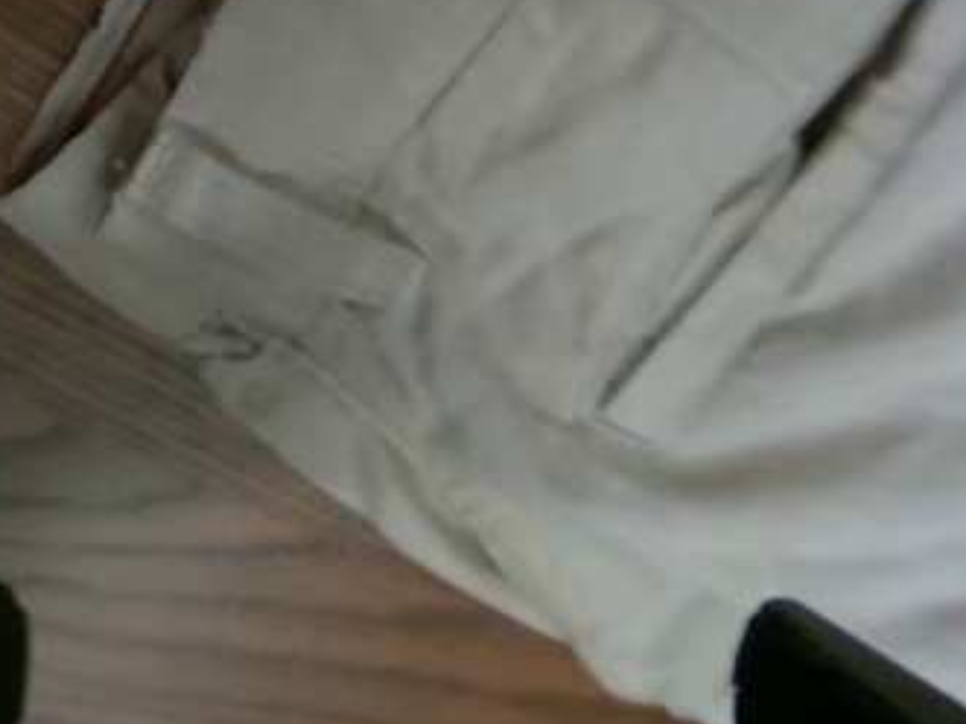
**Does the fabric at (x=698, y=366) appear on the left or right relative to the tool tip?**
Going by the photo, right.

